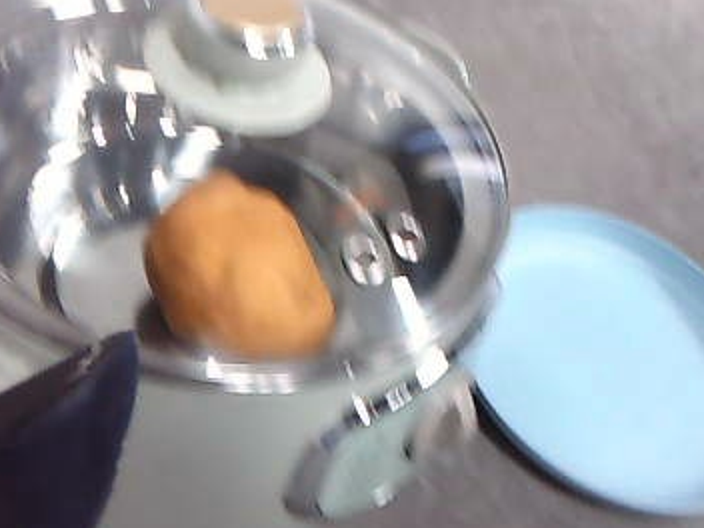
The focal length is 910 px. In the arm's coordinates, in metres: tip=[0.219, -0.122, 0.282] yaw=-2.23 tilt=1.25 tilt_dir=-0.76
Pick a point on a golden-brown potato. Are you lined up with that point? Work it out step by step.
Golden-brown potato: at (239, 265)
Where the gripper would land, going straight down: below the image
Offset right in the image ≈ -0.033 m
Offset up in the image ≈ 0.169 m
Image right, in the arm's axes = (cos(yaw), sin(yaw)) = (cos(-2.23), sin(-2.23)) = (-0.612, -0.790)
Image up, in the arm's axes = (-sin(yaw), cos(yaw)) = (0.790, -0.612)
Move = offset right × image right + offset up × image up = -0.033 × (-0.612, -0.790) + 0.169 × (0.790, -0.612) = (0.154, -0.077) m
Goal = tip + move = (0.219, -0.122) + (0.154, -0.077) = (0.373, -0.199) m
Distance to move = √(0.154² + (-0.077)²) = 0.172 m
Lined up (within 0.02 m)? 0.172 ≥ 0.02, so no
